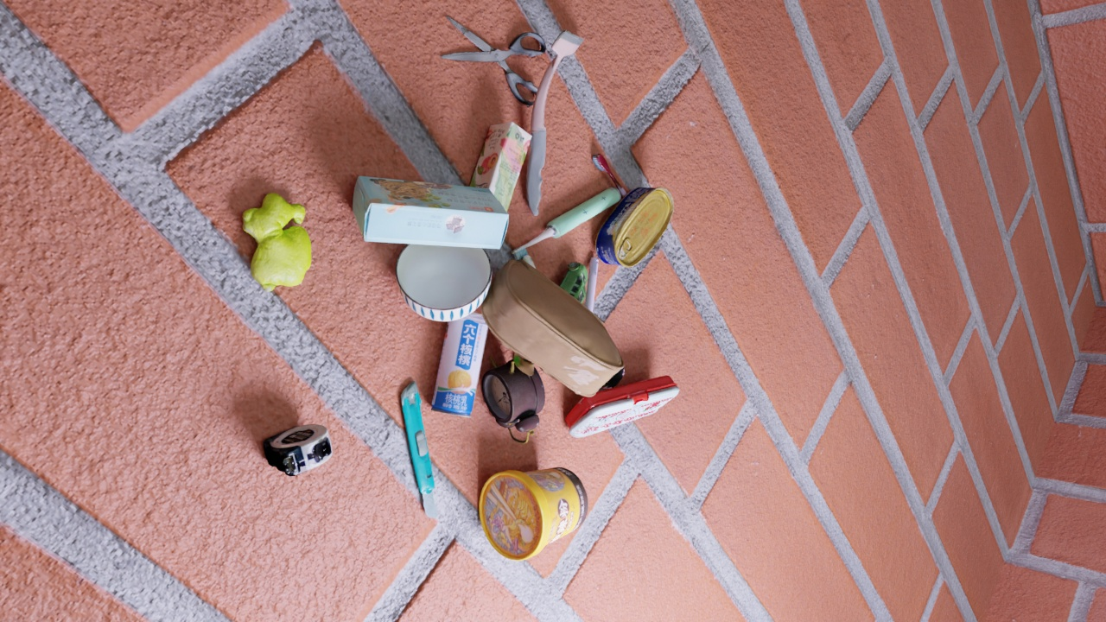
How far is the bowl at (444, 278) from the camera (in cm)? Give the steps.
Edges: (396, 277), (492, 277)
Physical span across the line of sight: about 11.9 cm
Span in pixels = 492 - 396 = 96 px
Focal length: about 790 px
Depth = focal length * physical span / span in pixels = 790 * 11.9 / 96 = 97.9 cm
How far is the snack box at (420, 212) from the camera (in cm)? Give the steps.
Edges: (352, 207), (508, 222)
Physical span across the line of sight: about 18.8 cm
Span in pixels = sqrt((508 - 352)^2 + (222 - 207)^2) = 157 px
Depth = focal length * physical span / span in pixels = 790 * 18.8 / 157 = 94.6 cm
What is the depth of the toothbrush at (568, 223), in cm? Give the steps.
Edges: (513, 254), (620, 190)
Physical span across the line of sight: about 18.2 cm
Span in pixels = sqrt((620 - 513)^2 + (254 - 190)^2) = 125 px
Depth = focal length * physical span / span in pixels = 790 * 18.2 / 125 = 115.0 cm
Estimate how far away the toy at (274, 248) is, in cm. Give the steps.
Edges: (272, 193), (272, 291)
Physical span across the line of sight: about 10.8 cm
Span in pixels = 291 - 193 = 98 px
Depth = focal length * physical span / span in pixels = 790 * 10.8 / 98 = 87.1 cm
